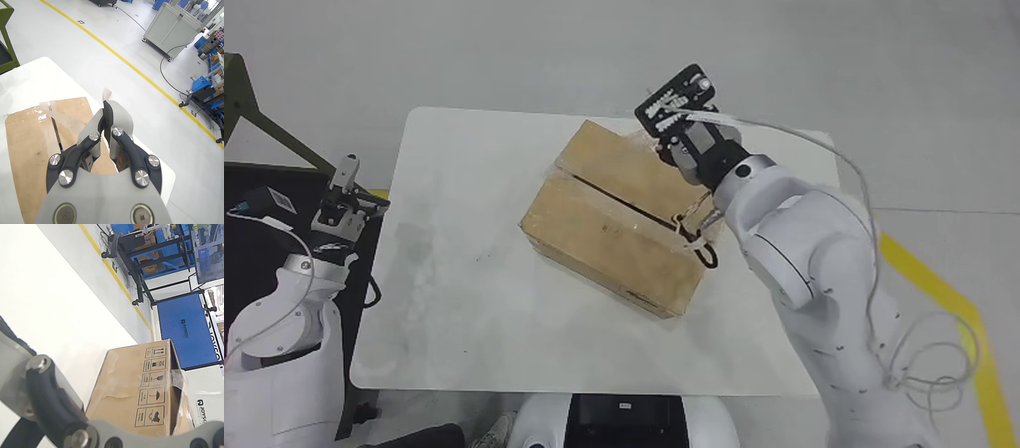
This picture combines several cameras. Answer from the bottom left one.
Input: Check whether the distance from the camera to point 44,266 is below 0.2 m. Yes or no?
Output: no
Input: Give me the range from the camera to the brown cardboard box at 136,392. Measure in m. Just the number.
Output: 0.377
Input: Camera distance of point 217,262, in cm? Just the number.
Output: 247.8
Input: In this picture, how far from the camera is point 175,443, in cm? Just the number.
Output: 6.0
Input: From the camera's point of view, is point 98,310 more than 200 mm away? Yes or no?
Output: yes
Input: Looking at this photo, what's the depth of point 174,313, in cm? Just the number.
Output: 392.7
